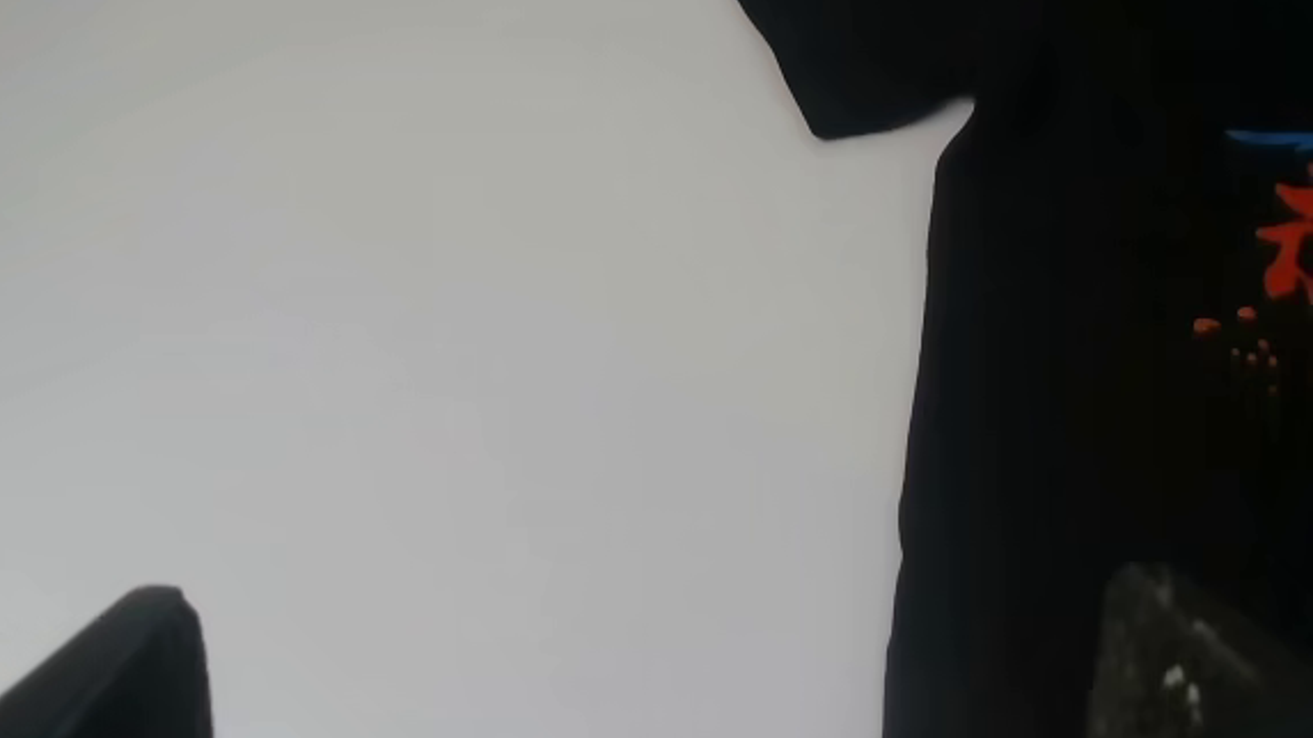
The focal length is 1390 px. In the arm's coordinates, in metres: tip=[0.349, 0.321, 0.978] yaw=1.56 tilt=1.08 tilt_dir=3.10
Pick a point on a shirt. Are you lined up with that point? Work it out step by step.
Shirt: at (1073, 241)
Going straight down, the gripper lands: below the image
Gap right in the image ≈ 0.174 m
Gap up in the image ≈ 0.253 m
Image right, in the arm's axes = (cos(yaw), sin(yaw)) = (cos(1.56), sin(1.56)) = (0.011, 1.000)
Image up, in the arm's axes = (-sin(yaw), cos(yaw)) = (-1.000, 0.011)
Move = gap right × image right + gap up × image up = 0.174 × (0.011, 1.000) + 0.253 × (-1.000, 0.011) = (-0.251, 0.177) m
Target = tip + move = (0.349, 0.321) + (-0.251, 0.177) = (0.098, 0.498) m
Length of the move = √((-0.251)² + 0.177²) = 0.307 m
Lined up (within 0.02 m)? 0.307 ≥ 0.02, so no
